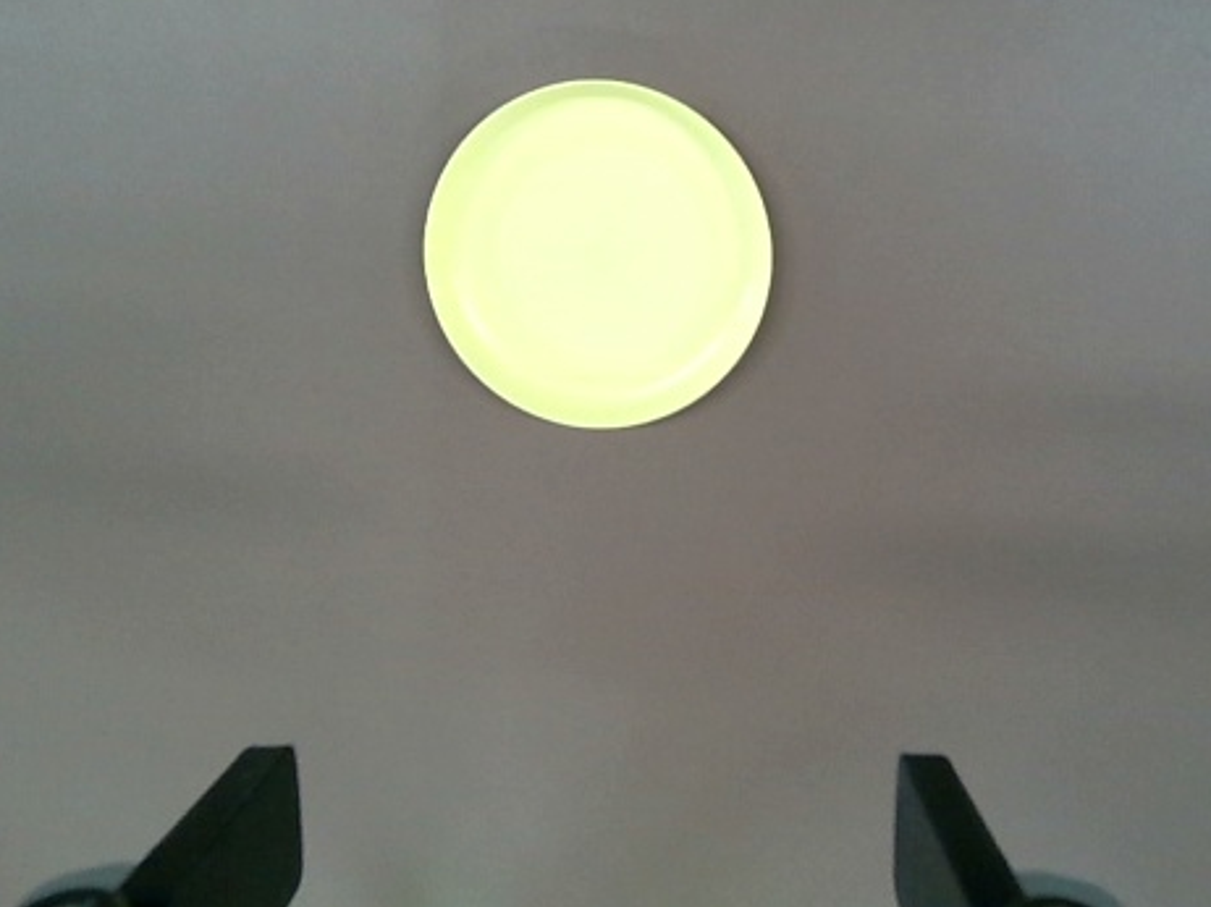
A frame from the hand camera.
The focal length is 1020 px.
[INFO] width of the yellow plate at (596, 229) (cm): 19
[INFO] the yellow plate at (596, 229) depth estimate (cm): 55
